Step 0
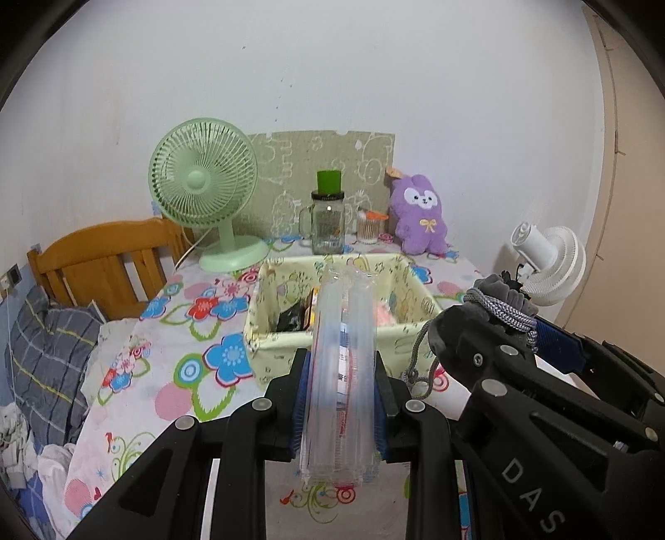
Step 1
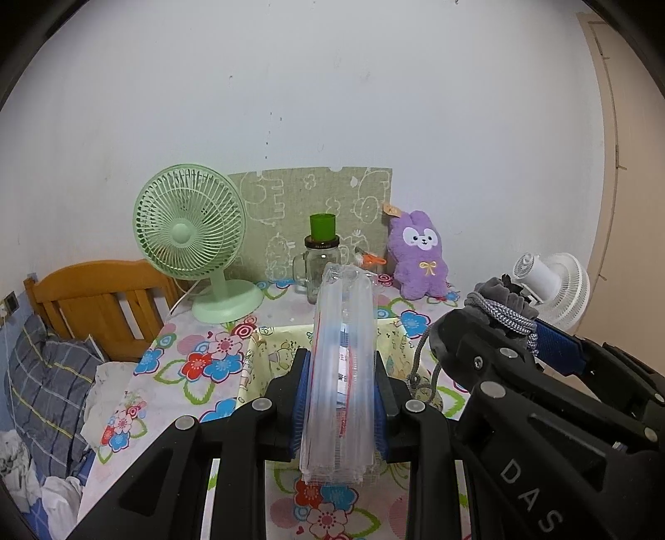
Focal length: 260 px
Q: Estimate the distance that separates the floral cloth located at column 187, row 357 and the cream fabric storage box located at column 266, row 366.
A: 191mm
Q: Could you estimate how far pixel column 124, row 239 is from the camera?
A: 537mm
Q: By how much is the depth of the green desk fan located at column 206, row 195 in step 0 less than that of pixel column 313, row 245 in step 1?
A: 107mm
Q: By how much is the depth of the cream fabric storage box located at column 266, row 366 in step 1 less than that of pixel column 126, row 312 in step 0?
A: 383mm
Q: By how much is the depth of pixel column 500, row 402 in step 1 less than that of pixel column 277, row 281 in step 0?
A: 303mm
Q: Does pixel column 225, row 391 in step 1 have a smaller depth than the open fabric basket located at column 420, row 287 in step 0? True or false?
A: false
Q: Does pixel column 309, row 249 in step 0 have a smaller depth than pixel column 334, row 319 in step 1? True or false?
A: false
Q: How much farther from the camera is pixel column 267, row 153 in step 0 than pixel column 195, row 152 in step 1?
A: 77mm
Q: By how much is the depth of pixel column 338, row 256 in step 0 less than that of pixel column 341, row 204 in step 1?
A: 254mm
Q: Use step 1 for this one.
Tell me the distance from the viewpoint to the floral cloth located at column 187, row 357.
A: 395mm
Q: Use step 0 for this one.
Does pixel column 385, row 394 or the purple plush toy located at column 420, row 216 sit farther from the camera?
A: the purple plush toy located at column 420, row 216
